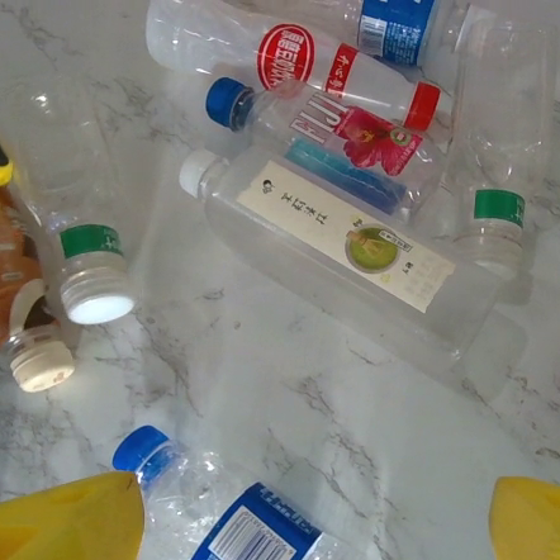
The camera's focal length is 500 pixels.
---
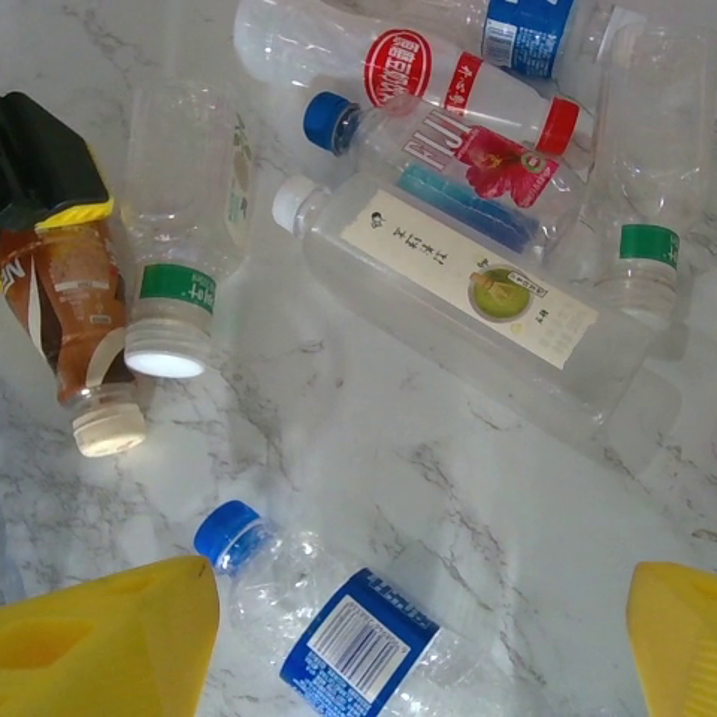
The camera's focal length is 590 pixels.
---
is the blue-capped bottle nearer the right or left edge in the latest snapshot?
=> right
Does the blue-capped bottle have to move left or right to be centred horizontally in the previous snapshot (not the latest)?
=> left
